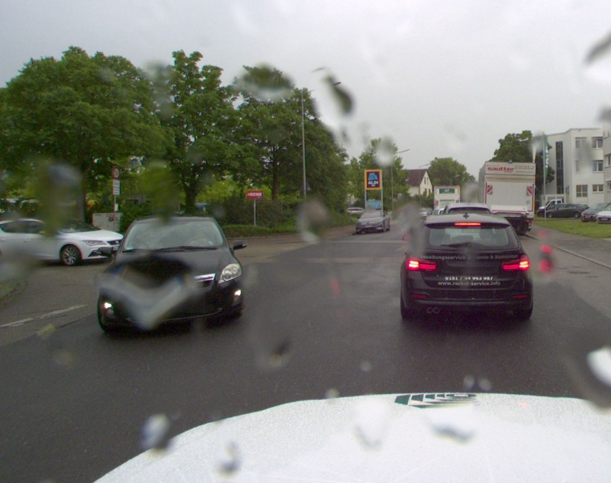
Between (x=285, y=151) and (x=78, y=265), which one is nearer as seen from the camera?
(x=78, y=265)

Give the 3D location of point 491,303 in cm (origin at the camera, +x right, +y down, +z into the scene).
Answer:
(224, 76, 569)

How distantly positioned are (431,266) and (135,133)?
19420 mm

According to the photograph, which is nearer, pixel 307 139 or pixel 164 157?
pixel 164 157

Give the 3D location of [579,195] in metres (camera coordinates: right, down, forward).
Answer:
(41.62, -6.68, 68.04)

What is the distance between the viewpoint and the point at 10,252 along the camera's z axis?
689 inches

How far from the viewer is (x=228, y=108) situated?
27.9m

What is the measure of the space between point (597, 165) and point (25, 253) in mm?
72885

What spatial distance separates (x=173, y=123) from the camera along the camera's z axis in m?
29.9

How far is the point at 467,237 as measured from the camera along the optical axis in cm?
648

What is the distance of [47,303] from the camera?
1001 centimetres

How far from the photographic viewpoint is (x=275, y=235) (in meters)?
28.7

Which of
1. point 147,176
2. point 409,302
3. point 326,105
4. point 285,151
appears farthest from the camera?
point 147,176

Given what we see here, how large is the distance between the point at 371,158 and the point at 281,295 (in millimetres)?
64716

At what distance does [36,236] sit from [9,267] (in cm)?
122

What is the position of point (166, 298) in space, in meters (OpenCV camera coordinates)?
(-1.65, 0.70, 7.04)

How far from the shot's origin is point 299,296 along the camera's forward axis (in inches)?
354

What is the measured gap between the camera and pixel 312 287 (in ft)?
32.7

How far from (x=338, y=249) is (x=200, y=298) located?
1197cm

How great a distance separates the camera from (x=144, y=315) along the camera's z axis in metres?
7.04

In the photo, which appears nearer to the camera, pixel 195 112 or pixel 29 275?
pixel 29 275

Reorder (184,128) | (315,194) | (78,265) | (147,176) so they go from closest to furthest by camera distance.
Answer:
1. (78,265)
2. (184,128)
3. (315,194)
4. (147,176)

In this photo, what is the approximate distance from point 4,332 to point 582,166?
7620cm
